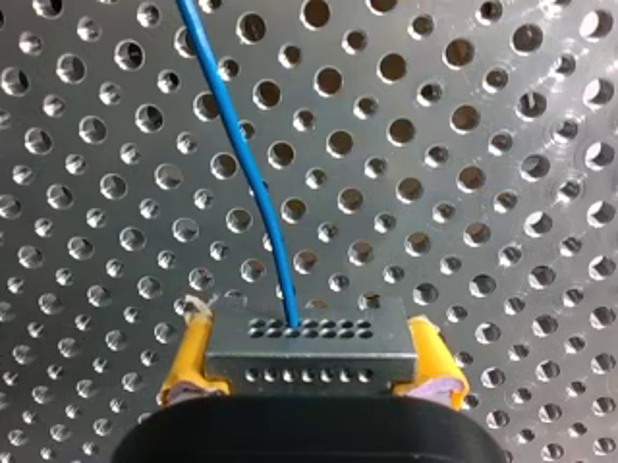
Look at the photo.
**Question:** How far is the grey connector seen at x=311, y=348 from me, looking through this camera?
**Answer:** Approximately 5 inches.

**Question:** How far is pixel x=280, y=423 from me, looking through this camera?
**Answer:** Approximately 4 inches.

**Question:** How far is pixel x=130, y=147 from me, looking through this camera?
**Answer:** Approximately 8 inches.

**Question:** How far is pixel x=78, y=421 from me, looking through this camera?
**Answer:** Approximately 10 inches.

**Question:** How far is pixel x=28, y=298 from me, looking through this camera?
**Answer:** Approximately 9 inches.

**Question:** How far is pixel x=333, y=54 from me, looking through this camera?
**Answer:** Approximately 7 inches.

